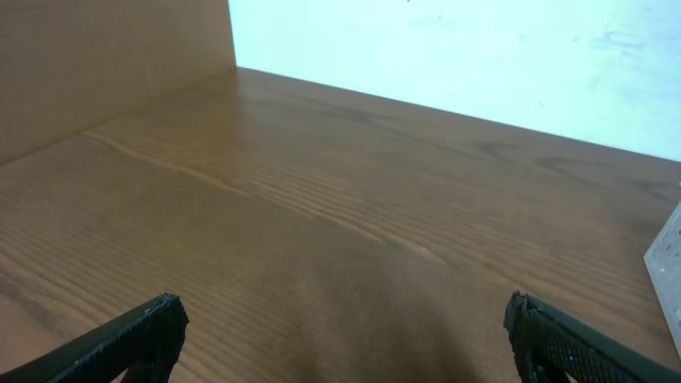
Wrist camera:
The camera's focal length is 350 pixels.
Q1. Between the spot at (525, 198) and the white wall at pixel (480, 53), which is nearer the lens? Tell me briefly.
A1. The spot at (525, 198) is closest.

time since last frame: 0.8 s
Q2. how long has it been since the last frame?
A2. it's been 0.8 s since the last frame.

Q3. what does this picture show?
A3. a mostly empty brown wood-grain surface with a pale panel behind it, a brown side panel on the left, a bit of a light grey object at the right edge, and two dark gripper fingers at the bottom.

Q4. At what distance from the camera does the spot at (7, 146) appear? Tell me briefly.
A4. Roughly 0.415 m.

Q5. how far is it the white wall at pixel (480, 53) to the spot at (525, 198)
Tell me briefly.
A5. Around 0.254 m, point to point.

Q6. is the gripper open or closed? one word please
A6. open

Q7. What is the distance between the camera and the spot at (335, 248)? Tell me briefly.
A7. 0.330 m or so.

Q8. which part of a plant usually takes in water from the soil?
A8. the roots

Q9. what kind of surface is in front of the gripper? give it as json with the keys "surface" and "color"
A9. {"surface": "wood-grain", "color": "brown"}

